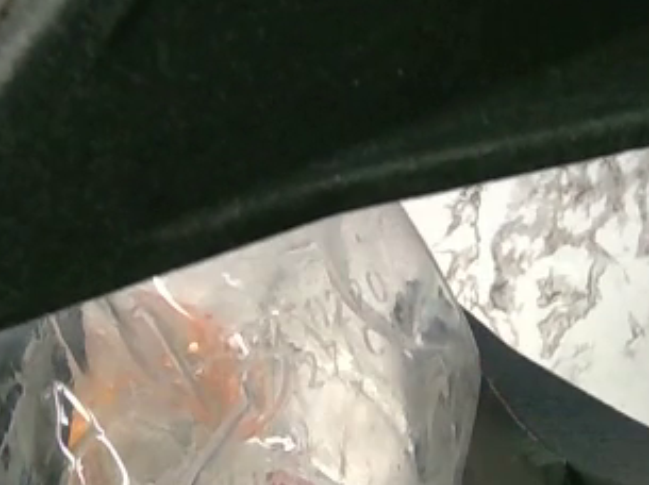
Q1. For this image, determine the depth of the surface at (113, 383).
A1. 88 mm

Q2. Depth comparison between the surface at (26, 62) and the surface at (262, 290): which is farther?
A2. the surface at (262, 290)

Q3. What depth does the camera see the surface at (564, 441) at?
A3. 80 mm

